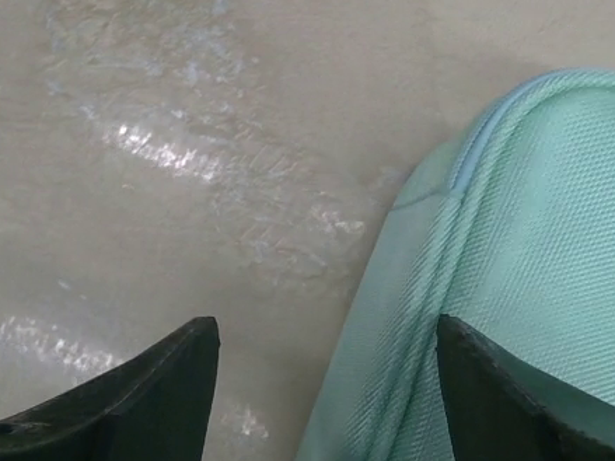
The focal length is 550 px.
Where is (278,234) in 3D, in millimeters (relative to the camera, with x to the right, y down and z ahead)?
(-13, 2, 241)

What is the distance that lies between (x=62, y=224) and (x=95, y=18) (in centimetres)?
8.9

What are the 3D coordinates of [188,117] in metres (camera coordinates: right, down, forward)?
(-0.051, -0.048, 0.242)

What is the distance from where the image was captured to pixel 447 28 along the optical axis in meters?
0.248

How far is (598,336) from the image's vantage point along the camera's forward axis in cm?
17.2

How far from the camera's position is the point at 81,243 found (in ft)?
0.780

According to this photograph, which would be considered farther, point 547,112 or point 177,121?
point 177,121

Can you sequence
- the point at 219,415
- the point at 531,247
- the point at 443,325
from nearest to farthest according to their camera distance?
the point at 443,325 < the point at 531,247 < the point at 219,415

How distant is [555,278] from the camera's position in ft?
0.559

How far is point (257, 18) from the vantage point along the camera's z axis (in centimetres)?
24.6

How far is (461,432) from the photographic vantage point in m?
0.119

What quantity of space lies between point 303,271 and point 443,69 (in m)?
0.109

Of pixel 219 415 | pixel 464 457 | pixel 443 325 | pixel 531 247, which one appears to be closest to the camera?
pixel 464 457

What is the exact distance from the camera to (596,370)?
0.562ft

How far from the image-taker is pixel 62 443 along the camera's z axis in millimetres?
66

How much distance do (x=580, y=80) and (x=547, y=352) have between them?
0.087m

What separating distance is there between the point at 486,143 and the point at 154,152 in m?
0.142

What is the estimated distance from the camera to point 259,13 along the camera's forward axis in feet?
0.806

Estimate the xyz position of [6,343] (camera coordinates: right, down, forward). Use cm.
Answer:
(-12.7, 4.8, 23.4)

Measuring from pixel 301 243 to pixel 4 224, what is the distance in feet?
0.412

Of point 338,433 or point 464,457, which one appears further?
point 338,433

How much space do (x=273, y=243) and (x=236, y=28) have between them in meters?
0.094

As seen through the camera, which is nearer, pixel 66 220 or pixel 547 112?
pixel 547 112
